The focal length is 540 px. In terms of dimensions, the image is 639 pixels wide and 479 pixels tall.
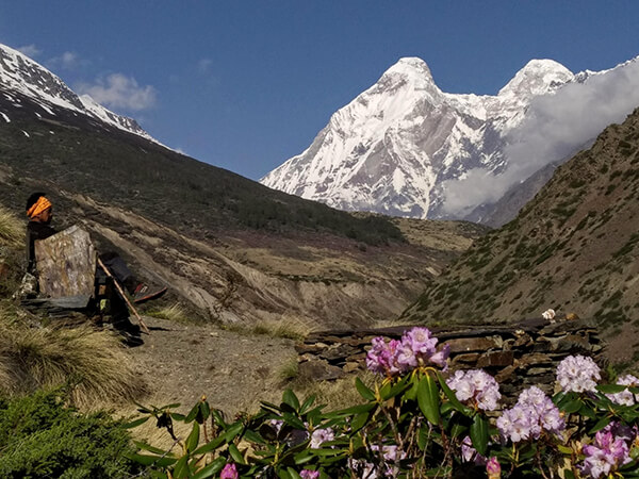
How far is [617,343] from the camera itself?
12.3 meters

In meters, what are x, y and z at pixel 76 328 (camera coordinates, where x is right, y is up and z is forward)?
(-4.00, -1.46, 8.84)

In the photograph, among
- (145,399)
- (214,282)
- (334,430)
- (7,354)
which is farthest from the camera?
(214,282)

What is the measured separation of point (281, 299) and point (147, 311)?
2522 cm

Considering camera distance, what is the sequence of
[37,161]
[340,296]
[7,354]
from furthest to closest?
[37,161]
[340,296]
[7,354]

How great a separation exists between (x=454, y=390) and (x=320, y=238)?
7668 centimetres

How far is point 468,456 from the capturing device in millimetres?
2197

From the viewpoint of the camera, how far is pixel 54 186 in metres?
40.2

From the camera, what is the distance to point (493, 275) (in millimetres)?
22531

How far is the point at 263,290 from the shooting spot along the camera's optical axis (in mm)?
38844

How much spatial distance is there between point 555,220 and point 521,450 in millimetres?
22473

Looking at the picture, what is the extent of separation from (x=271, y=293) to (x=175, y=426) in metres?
33.6

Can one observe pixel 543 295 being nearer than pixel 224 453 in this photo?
No

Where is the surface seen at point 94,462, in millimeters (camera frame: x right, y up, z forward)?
(-1346, -1334, 3213)

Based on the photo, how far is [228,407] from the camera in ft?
26.9

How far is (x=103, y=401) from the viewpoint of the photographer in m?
7.07

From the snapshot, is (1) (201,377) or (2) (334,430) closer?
(2) (334,430)

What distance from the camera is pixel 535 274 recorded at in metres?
19.7

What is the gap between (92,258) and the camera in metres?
9.59

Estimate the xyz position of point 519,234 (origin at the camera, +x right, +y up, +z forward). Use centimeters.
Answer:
(895, 21, 2409)

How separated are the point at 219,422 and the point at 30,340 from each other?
6.23 metres

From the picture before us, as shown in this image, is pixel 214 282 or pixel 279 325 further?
pixel 214 282

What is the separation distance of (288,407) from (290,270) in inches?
2103
